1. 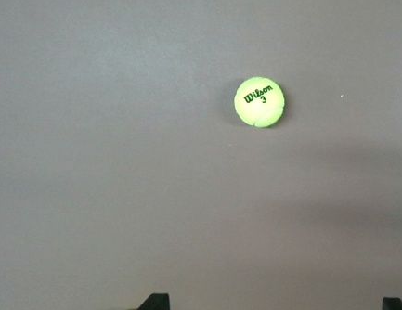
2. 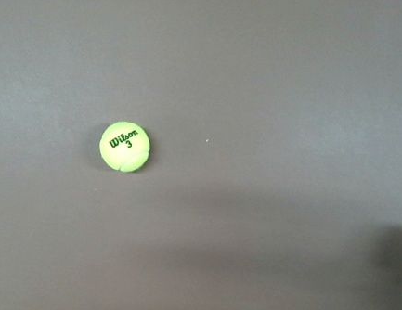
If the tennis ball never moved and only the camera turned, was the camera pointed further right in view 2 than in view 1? Yes
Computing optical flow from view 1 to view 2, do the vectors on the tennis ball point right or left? Left
